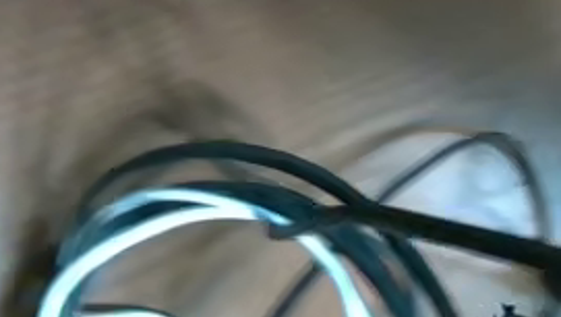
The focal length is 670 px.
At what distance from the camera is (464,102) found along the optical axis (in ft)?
1.126

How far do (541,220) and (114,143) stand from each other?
0.925 ft

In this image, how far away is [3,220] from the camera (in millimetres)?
190

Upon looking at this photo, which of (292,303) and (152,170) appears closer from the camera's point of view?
(152,170)

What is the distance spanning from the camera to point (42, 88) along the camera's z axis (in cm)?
19.3

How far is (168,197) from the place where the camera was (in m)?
0.201

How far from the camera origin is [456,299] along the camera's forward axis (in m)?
0.359

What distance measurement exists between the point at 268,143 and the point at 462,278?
15.5 centimetres

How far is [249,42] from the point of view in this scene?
24.5 centimetres

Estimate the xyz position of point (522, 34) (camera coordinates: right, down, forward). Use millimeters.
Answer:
(126, -66, 373)

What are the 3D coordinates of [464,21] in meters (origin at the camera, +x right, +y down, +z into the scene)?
(0.087, -0.066, 0.335)

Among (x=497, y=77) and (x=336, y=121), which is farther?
(x=497, y=77)

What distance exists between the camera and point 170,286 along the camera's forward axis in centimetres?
23.5

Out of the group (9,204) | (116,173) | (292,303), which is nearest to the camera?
(9,204)

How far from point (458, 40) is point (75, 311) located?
0.221m

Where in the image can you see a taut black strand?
(491, 239)

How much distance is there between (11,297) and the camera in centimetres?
19.5

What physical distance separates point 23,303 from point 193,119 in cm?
8.2
